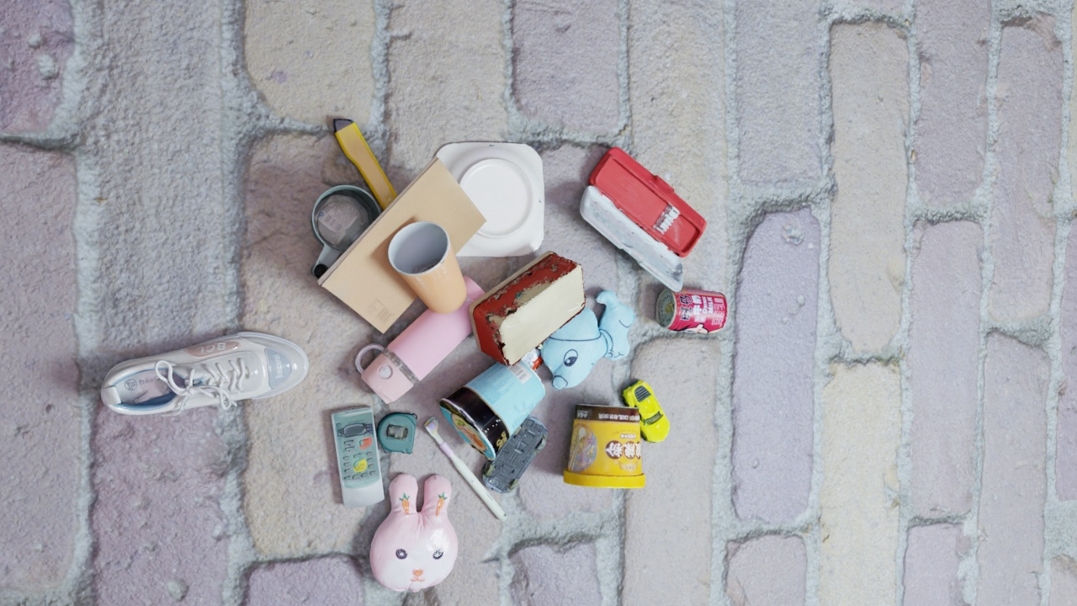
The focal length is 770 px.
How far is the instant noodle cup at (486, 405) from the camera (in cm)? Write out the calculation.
Edges: (449, 422), (540, 361)
Physical size across the line of sight ~ 15.3 cm
Size in the image = sqrt((540 - 449)**2 + (422 - 361)**2) = 110 px
Depth = focal length * physical size / size in the image = 770 * 15.3 / 110 = 107.1 cm
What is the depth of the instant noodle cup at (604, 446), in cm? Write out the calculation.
Edges: (604, 405), (604, 488)
Physical size across the line of sight ~ 12.0 cm
Size in the image = 488 - 405 = 83 px
Depth = focal length * physical size / size in the image = 770 * 12.0 / 83 = 111.3 cm
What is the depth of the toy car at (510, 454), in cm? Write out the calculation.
Edges: (538, 420), (488, 489)
Physical size across the line of sight ~ 12.3 cm
Size in the image = sqrt((538 - 488)**2 + (489 - 420)**2) = 85 px
Depth = focal length * physical size / size in the image = 770 * 12.3 / 85 = 111.4 cm
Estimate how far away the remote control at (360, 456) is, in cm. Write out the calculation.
Edges: (351, 408), (364, 506)
Physical size across the line of sight ~ 13.6 cm
Size in the image = sqrt((364 - 351)**2 + (506 - 408)**2) = 99 px
Depth = focal length * physical size / size in the image = 770 * 13.6 / 99 = 105.8 cm
